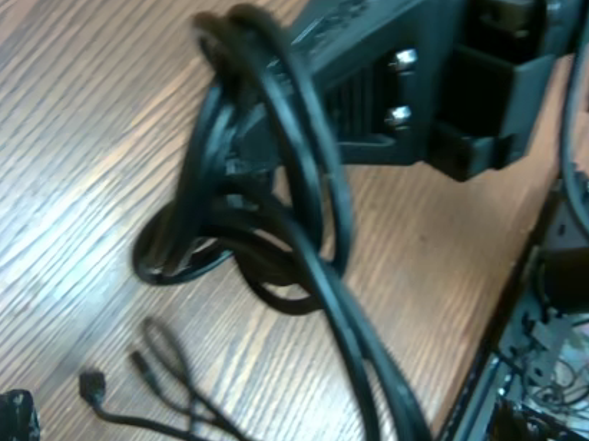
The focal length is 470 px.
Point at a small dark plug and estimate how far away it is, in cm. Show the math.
Position in the image: (92, 381)
Edge pixels: (92, 370), (92, 405)
Apparent span = 405 − 370 = 35 px
True span ≈ 2.4 cm
Depth = focal length × true span ÷ apparent span = 470 × 2.4 ÷ 35 = 32.2 cm
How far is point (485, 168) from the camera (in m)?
0.173
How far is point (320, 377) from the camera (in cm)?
37.9
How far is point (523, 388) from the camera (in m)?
0.425
